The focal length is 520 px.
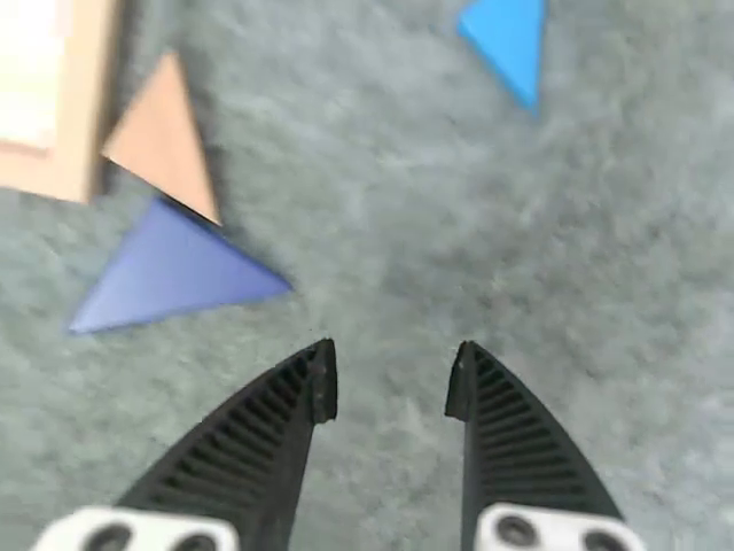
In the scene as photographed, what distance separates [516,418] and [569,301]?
0.299 ft

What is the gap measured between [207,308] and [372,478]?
3.22 inches

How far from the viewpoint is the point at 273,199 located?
16.0 centimetres

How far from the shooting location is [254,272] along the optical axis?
0.506 ft

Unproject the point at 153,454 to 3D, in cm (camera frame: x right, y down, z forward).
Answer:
(-7.3, 5.7, 16.8)

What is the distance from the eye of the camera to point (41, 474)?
0.535 feet

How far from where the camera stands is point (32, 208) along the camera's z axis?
0.150 metres

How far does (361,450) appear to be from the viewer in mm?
177

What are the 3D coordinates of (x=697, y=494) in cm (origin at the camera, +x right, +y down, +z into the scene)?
(12.5, 8.5, 20.2)

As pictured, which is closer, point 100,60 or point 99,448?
point 100,60

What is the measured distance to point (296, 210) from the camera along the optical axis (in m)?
0.161

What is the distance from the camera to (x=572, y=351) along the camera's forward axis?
18.3cm

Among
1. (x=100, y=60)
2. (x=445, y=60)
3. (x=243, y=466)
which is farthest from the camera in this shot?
(x=445, y=60)

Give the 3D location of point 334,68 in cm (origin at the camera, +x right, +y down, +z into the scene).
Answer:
(-1.3, -6.3, 15.6)

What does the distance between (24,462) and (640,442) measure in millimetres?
211

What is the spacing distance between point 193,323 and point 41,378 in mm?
48

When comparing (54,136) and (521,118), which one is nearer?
(54,136)

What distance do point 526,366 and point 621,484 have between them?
6.3 cm

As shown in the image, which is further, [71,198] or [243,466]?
[71,198]

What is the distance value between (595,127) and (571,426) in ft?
0.343

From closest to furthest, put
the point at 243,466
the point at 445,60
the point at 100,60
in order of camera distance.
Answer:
the point at 243,466 → the point at 100,60 → the point at 445,60

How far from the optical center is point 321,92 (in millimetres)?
157

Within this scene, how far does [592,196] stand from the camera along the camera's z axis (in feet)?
0.572
